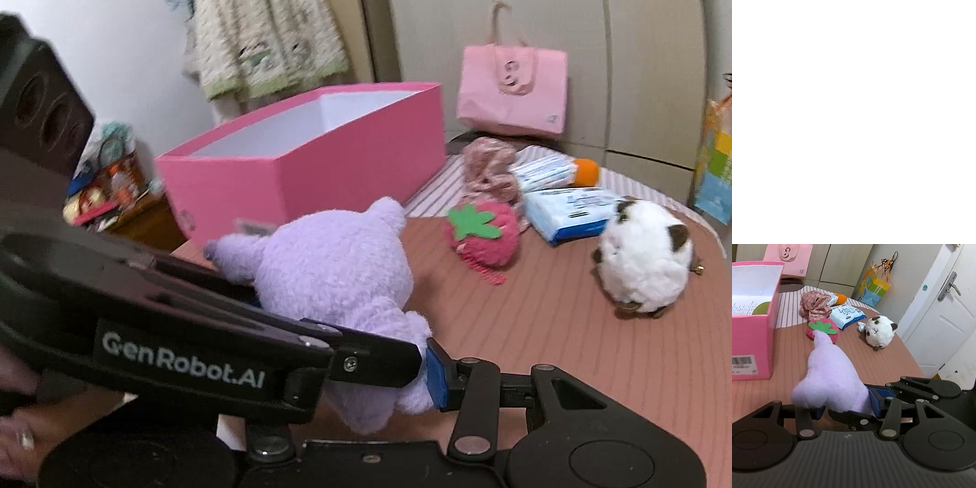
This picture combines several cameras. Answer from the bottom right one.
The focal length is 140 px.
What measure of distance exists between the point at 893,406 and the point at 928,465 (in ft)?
0.198

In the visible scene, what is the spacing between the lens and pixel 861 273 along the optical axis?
103.2 cm

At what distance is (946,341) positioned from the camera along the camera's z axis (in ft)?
3.294

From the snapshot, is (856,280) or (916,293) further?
(856,280)

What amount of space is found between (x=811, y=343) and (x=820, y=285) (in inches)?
37.89

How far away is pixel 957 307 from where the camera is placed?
0.728 m

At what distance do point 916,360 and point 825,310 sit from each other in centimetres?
101.6

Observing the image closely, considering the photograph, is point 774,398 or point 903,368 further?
point 903,368

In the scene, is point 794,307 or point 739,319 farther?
point 794,307

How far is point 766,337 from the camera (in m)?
0.122

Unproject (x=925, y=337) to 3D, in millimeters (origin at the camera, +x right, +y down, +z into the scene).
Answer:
(512, -196, 895)

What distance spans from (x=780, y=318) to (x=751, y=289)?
152mm

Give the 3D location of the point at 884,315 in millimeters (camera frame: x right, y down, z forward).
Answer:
(195, -323, 839)

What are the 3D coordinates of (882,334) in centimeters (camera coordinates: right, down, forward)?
(6.0, -6.7, 28.9)

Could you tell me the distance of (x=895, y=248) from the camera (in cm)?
67.5

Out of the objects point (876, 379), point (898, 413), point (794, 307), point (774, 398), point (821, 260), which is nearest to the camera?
point (898, 413)

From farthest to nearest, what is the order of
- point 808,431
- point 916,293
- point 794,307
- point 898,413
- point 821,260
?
point 821,260, point 916,293, point 794,307, point 898,413, point 808,431

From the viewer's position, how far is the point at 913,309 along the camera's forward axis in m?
0.680

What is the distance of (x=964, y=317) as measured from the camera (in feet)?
2.699

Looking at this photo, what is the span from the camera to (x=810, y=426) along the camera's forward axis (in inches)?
2.63

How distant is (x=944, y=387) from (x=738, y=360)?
0.257 meters

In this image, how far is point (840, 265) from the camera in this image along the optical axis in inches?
35.41

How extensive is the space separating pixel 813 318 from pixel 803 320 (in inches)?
1.97
